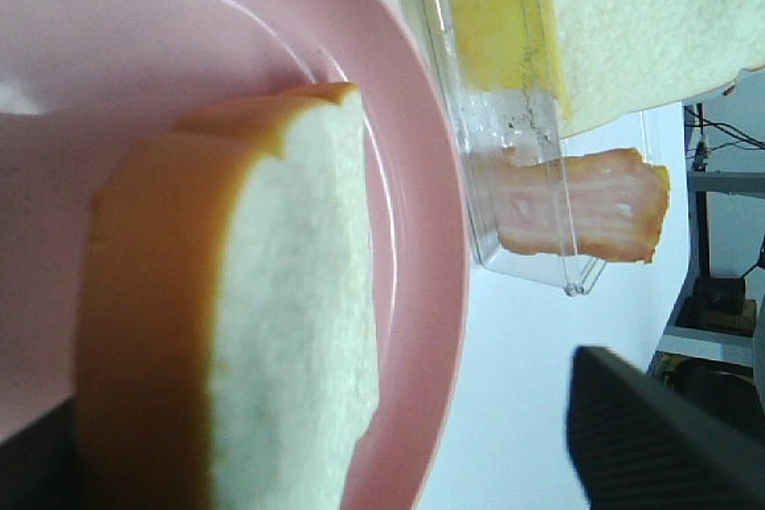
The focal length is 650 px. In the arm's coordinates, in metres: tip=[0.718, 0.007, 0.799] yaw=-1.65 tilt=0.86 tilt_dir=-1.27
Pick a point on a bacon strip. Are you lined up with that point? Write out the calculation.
Bacon strip: at (617, 192)
Spot straight below the gripper: (149, 325)
Offset right in the picture: about 0.164 m
Offset up in the picture: about 0.034 m
Picture right, in the arm's axes = (cos(yaw), sin(yaw)) = (cos(-1.65), sin(-1.65)) = (-0.079, -0.997)
Picture up, in the arm's axes = (-sin(yaw), cos(yaw)) = (0.997, -0.079)
Move = offset right * picture right + offset up * picture up = 0.164 * (-0.079, -0.997) + 0.034 * (0.997, -0.079) = (0.021, -0.166) m
Target = tip + move = (0.718, 0.007) + (0.021, -0.166) = (0.739, -0.159) m
Distance to move = sqrt(0.021^2 + (-0.166)^2) = 0.167 m
Lined up (within 0.02 m)? 0.167 >= 0.02, so no
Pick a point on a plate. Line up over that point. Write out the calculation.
Plate: at (88, 39)
Spot straight below the gripper: (149, 325)
Offset right in the picture: about -0.017 m
Offset up in the picture: about 0.070 m
Picture right, in the arm's axes = (cos(yaw), sin(yaw)) = (cos(-1.65), sin(-1.65)) = (-0.079, -0.997)
Picture up, in the arm's axes = (-sin(yaw), cos(yaw)) = (0.997, -0.079)
Move = offset right * picture right + offset up * picture up = -0.017 * (-0.079, -0.997) + 0.070 * (0.997, -0.079) = (0.071, 0.011) m
Target = tip + move = (0.718, 0.007) + (0.071, 0.011) = (0.789, 0.018) m
Distance to move = sqrt(0.071^2 + 0.011^2) = 0.072 m
Lined up already (within 0.02 m)? 0.072 >= 0.02, so no
